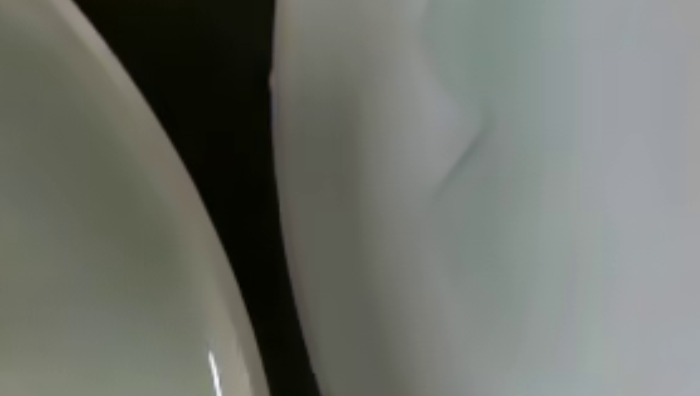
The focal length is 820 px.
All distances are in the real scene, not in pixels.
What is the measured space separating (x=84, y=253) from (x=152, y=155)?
0.054ft

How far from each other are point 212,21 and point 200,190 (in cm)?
2.2

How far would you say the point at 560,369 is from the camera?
0.328 ft

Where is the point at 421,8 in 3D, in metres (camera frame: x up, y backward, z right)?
(0.022, -0.095, 0.008)

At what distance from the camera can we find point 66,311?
0.347 feet

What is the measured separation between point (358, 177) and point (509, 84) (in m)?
0.020

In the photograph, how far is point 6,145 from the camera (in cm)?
10.4

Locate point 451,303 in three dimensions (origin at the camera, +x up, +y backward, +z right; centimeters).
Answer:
(-1.3, -9.9, 1.2)

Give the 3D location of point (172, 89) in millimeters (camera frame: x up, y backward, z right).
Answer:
(14, -104, -23)

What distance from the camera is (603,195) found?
0.321 feet

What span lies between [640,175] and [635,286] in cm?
1.3

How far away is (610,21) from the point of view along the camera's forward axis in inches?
3.76

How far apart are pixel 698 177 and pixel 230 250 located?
5.6cm

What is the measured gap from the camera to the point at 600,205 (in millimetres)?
98

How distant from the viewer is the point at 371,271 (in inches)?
3.90

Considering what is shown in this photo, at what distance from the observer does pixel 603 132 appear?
9.7cm

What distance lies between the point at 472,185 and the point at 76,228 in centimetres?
5.0

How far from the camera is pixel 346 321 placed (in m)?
0.100
